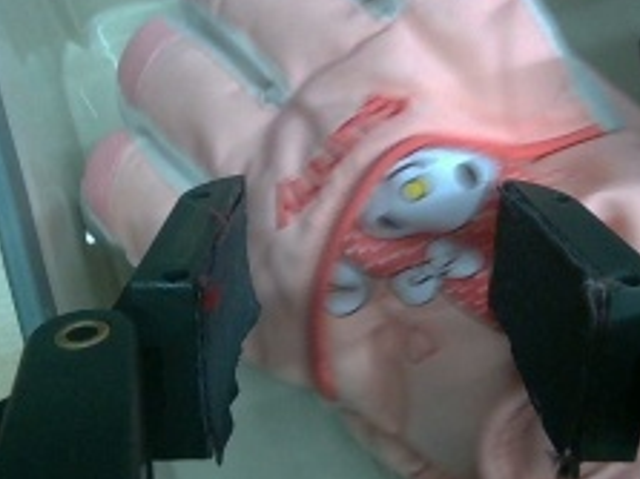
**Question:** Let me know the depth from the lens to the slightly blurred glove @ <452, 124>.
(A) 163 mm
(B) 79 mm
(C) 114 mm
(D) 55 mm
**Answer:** C

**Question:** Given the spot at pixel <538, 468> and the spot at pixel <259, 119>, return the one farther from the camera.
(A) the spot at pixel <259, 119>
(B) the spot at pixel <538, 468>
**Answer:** A

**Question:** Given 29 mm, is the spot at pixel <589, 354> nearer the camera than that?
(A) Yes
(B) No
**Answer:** B

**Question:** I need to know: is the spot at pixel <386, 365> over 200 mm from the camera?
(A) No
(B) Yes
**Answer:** A

